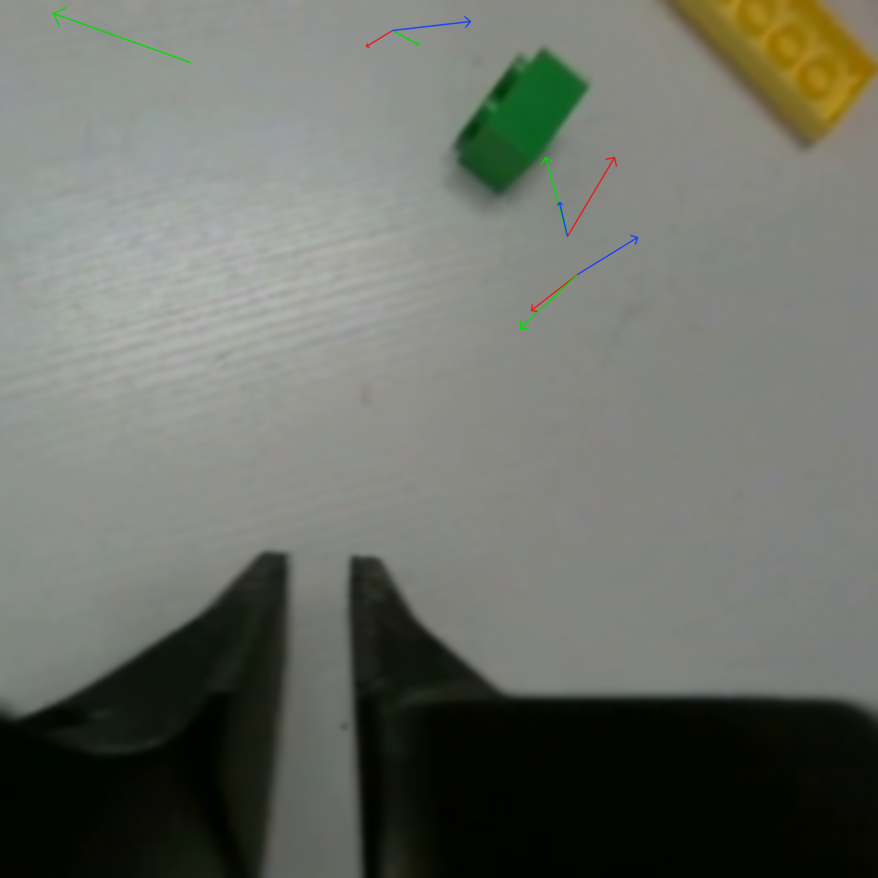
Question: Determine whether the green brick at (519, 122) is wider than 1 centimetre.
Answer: yes

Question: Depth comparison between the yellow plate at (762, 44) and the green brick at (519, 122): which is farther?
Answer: yellow plate

